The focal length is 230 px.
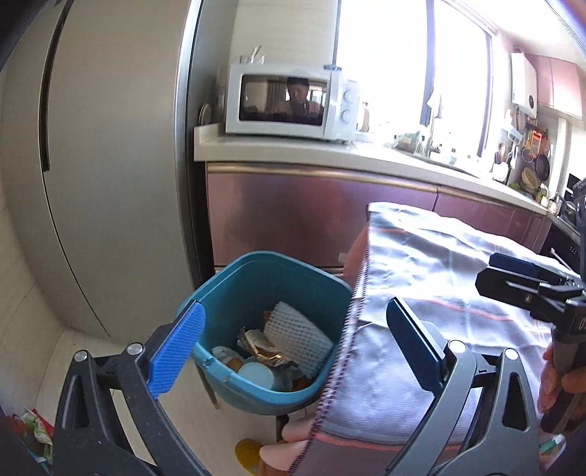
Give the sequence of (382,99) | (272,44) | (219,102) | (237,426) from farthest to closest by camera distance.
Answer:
1. (382,99)
2. (272,44)
3. (219,102)
4. (237,426)

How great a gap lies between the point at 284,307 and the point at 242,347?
106 millimetres

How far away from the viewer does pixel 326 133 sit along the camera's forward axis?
690mm

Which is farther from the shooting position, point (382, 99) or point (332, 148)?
point (382, 99)

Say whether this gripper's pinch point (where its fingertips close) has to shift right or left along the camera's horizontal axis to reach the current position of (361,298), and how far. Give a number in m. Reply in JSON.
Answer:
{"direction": "right", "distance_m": 0.068}

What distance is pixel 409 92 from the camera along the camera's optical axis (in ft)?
3.441

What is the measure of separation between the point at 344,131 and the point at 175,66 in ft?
1.895

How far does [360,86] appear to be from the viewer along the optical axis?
0.633m

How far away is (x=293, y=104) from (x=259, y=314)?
0.629 metres

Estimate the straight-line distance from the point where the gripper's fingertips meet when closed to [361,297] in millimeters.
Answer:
116

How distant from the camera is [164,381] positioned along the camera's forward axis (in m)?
0.061

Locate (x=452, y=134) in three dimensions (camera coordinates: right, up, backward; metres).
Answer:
(0.972, 0.635, -1.037)

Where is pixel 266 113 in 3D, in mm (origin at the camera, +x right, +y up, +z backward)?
(-97, 404, -655)

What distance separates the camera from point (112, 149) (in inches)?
14.69

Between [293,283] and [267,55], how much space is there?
1.046 metres

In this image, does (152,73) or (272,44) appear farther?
(272,44)

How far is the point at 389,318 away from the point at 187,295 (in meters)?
0.643

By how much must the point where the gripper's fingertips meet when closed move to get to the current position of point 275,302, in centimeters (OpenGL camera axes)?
(-3.5, -8.2, -25.4)

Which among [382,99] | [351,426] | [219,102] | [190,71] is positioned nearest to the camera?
[351,426]

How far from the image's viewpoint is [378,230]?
350 millimetres

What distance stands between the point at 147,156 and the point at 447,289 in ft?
1.982

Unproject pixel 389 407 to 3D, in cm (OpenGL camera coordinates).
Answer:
(6.9, -12.5, -11.8)

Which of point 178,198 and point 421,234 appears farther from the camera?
point 178,198

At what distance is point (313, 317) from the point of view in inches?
14.11

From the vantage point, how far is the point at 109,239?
48.6 cm

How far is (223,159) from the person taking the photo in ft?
1.711

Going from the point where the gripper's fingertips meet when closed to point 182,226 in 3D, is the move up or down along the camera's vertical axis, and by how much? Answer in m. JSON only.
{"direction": "up", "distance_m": 0.061}
